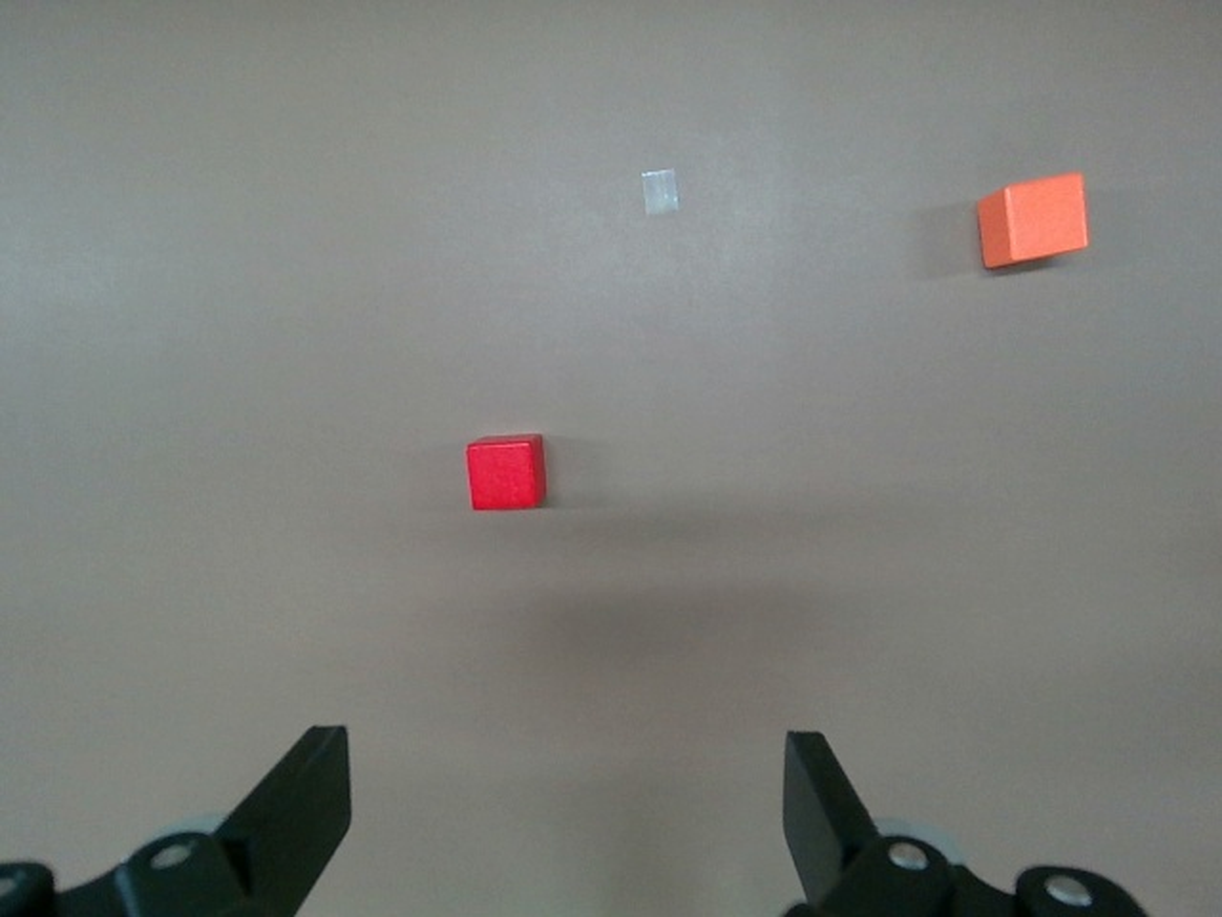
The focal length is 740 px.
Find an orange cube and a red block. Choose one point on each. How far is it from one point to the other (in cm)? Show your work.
Orange cube: at (1033, 218), depth ≈ 48.8 cm
Red block: at (506, 472), depth ≈ 53.9 cm
Gap across the image ≈ 39.6 cm
Depth gap = 53.9 − 48.8 = 5.1 cm
Straight-line distance = √(gap across the image² + depth gap²) = √(39.6² + 5.1²) = 39.9 cm
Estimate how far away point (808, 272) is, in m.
0.546
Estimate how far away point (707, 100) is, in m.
0.533
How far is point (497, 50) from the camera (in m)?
0.539
